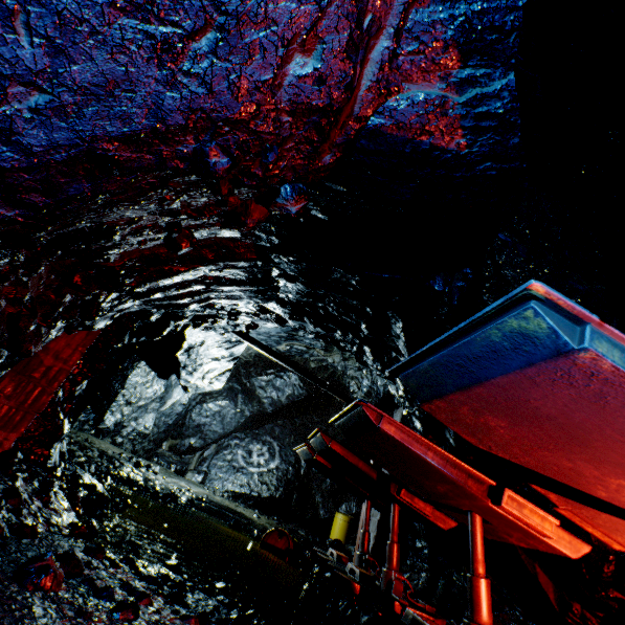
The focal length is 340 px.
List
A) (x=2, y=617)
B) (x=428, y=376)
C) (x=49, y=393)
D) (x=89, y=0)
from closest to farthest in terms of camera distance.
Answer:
(x=89, y=0) → (x=2, y=617) → (x=428, y=376) → (x=49, y=393)

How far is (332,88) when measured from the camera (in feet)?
5.50

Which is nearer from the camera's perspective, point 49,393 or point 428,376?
point 428,376

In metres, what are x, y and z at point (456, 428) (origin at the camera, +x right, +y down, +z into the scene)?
(1.31, 1.05, 3.09)

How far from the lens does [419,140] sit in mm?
2015

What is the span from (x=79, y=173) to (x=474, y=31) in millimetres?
2054

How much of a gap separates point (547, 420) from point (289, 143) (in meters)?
2.43

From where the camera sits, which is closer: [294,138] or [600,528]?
[294,138]

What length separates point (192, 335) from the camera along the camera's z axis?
8.37 meters

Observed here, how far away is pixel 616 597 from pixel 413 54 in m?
7.04

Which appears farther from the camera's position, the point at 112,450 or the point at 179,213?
the point at 112,450

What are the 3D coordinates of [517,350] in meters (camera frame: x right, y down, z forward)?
(1.23, 0.22, 2.04)

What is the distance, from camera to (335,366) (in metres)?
13.5

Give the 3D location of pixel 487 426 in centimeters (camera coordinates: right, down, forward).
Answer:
(142, 93, 278)

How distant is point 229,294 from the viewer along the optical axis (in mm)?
4721

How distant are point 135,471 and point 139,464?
0.46m

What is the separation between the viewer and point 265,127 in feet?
5.57

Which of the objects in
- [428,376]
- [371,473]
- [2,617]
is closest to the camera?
[2,617]

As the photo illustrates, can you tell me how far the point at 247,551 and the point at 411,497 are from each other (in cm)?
350

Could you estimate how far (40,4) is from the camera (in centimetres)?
114

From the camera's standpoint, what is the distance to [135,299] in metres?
4.05

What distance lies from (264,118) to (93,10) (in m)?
0.75

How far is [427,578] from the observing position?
30.1 ft
